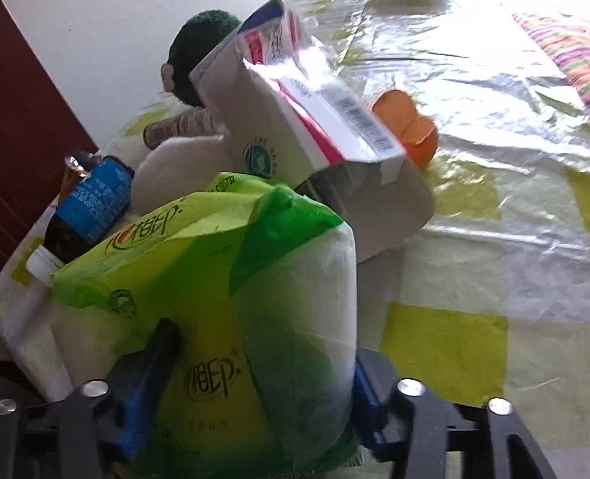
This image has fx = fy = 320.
Point column 57, row 97 appears at a camera distance of 30cm.
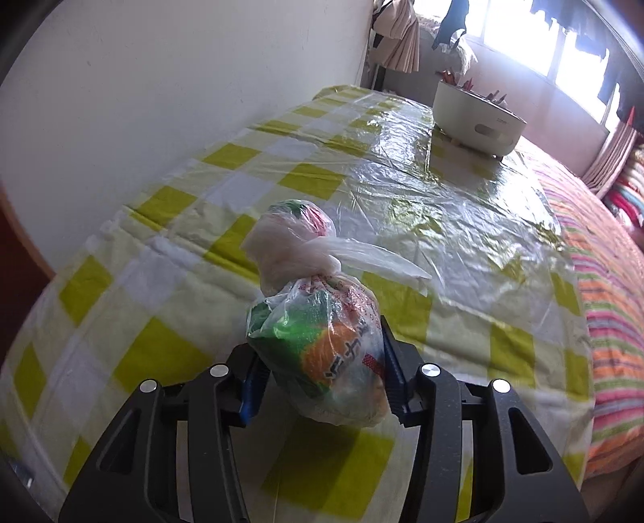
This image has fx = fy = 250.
Point column 161, row 132 appears at a camera distance of 35cm.
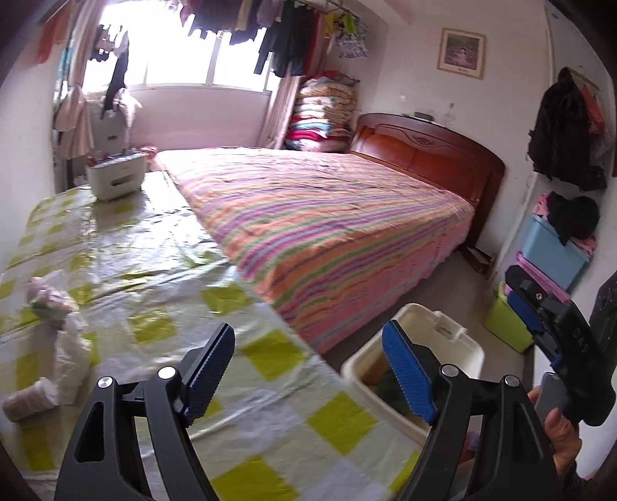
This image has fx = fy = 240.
Point column 203, row 174 appears at a camera distance of 79cm.
